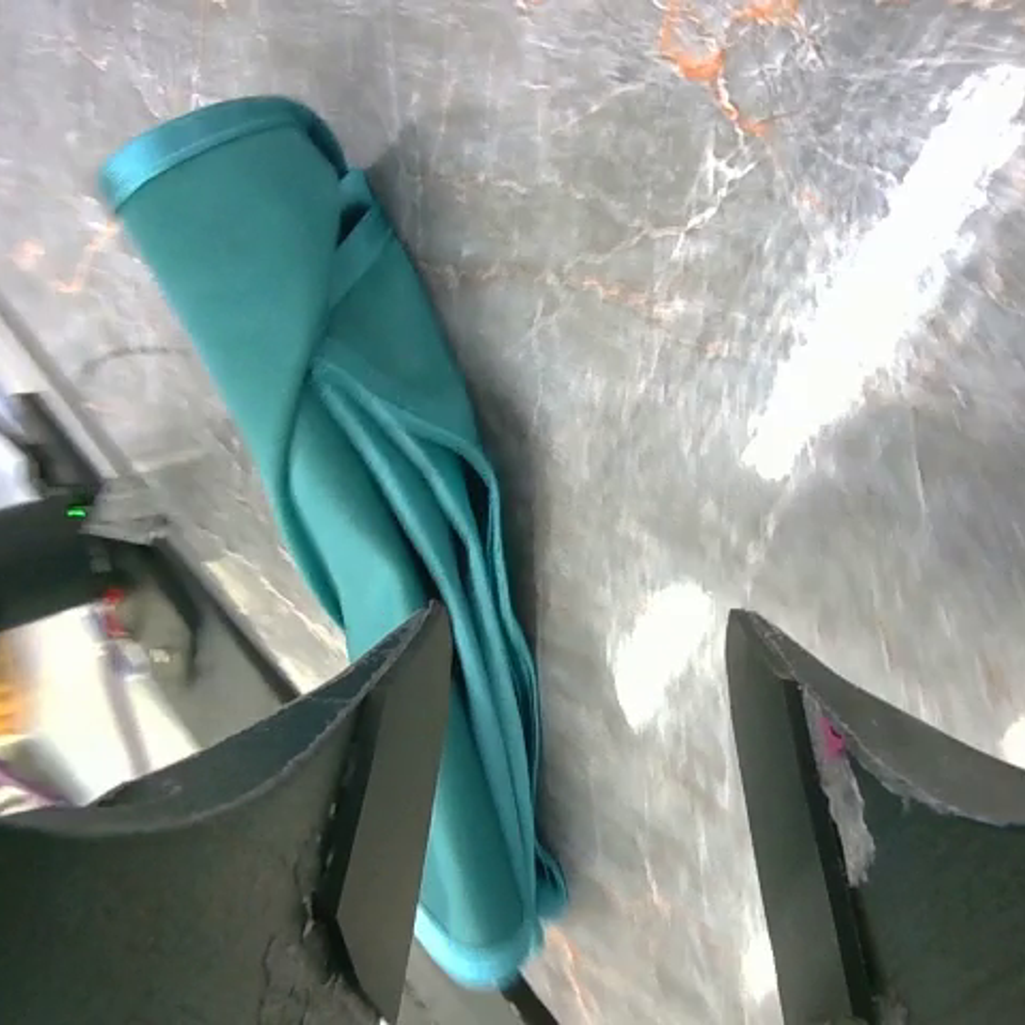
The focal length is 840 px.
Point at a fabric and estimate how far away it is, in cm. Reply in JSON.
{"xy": [267, 244], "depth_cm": 20.4}
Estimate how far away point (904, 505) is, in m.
0.166
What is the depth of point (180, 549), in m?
0.411
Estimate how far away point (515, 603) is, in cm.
25.4
